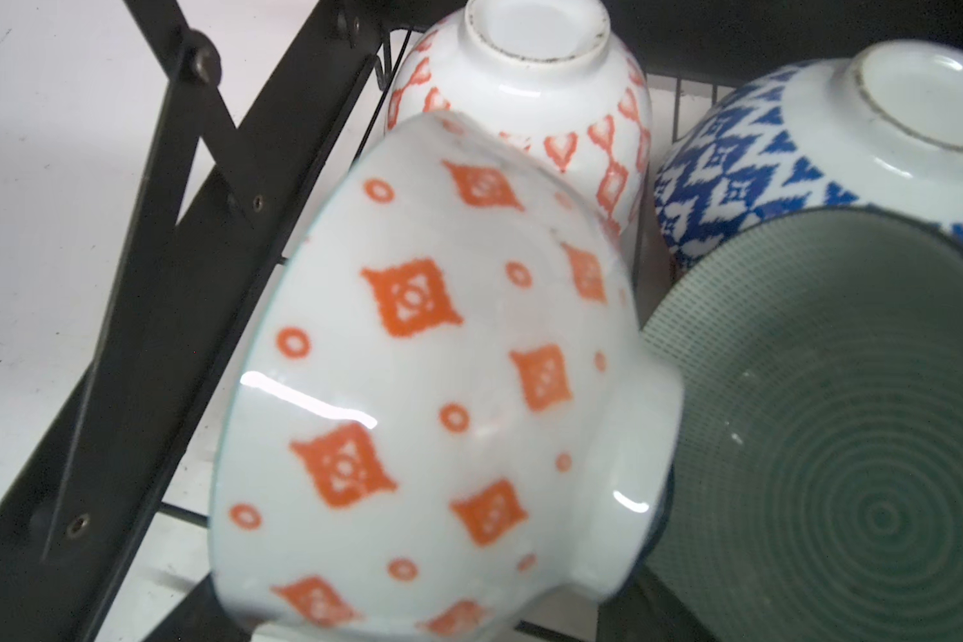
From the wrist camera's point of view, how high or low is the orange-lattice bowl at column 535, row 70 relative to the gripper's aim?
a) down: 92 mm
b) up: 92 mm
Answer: b) up: 92 mm
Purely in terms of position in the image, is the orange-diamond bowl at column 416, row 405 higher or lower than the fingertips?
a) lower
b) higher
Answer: b) higher
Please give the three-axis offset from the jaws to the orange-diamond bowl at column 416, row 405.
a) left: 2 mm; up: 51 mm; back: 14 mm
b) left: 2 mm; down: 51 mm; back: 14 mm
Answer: a) left: 2 mm; up: 51 mm; back: 14 mm
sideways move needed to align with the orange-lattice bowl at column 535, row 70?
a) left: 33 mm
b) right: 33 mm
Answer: b) right: 33 mm
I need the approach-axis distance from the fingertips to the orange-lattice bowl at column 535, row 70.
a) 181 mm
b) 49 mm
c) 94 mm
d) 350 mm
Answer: c) 94 mm
